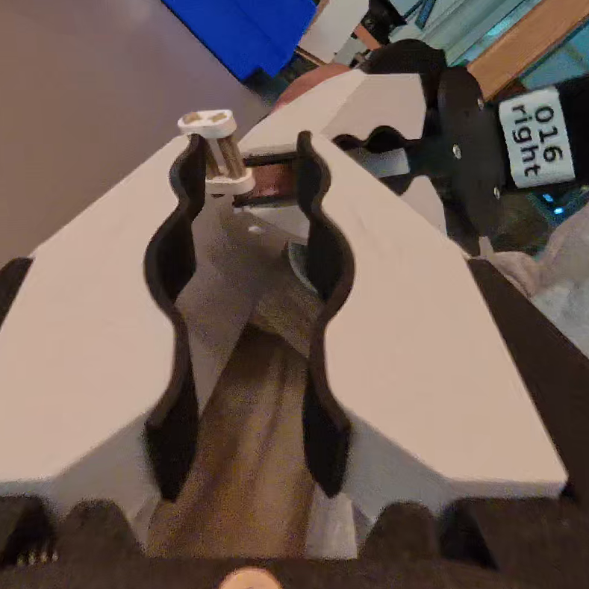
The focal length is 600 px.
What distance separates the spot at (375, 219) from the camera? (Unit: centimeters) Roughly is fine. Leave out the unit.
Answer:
10
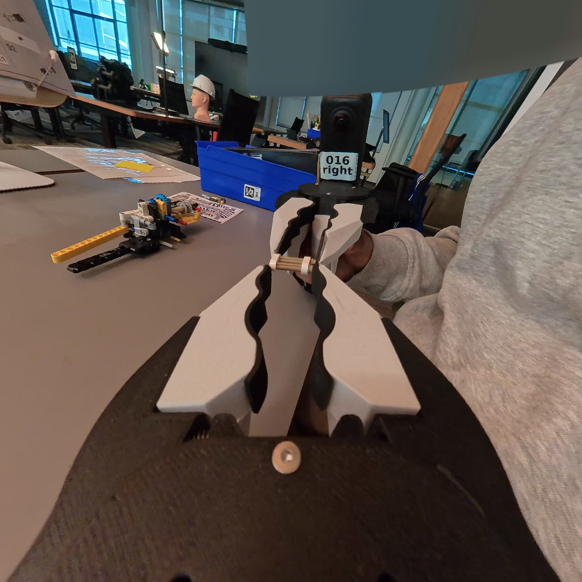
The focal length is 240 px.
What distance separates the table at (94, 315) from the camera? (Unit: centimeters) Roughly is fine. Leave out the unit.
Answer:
22
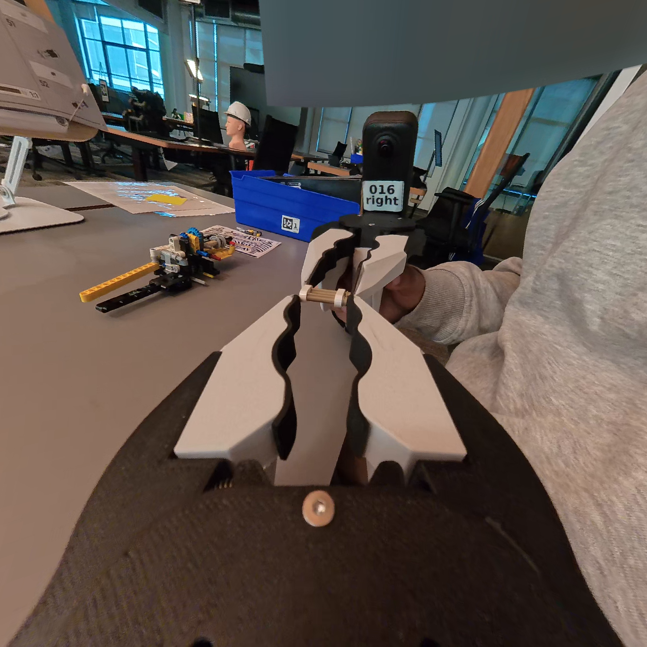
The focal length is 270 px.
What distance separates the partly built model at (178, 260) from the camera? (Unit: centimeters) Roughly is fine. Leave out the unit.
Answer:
32
